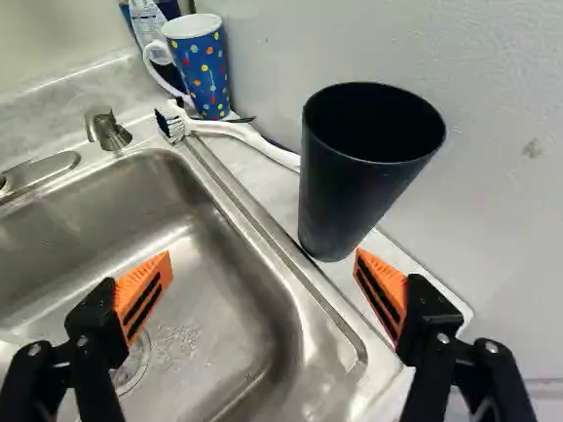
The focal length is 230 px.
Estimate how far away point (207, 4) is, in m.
0.36
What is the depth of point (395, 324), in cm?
12.5
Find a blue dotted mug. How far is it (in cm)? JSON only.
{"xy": [204, 71], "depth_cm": 35.4}
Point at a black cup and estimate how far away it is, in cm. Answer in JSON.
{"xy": [357, 173], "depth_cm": 13.8}
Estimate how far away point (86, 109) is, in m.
0.42
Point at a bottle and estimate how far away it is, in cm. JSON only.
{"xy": [146, 8], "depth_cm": 34.1}
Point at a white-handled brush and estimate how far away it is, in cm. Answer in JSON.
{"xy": [245, 135], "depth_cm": 37.3}
